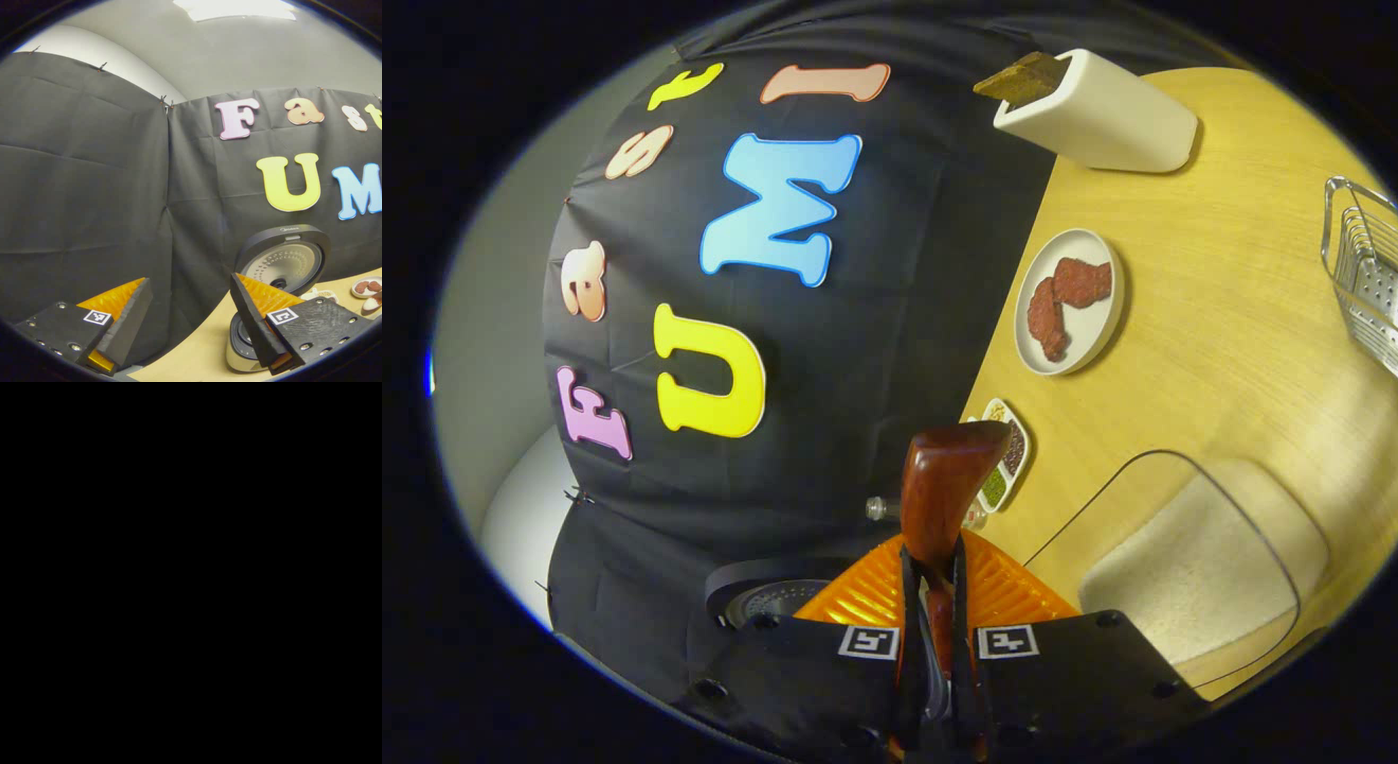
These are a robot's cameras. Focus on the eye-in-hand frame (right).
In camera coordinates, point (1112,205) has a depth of 31.3 cm.
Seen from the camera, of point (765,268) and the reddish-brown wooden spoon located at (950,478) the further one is point (765,268).
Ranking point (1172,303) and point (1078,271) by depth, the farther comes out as point (1078,271).
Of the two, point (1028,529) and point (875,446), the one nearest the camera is point (1028,529).
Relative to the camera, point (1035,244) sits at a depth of 50.6 cm.
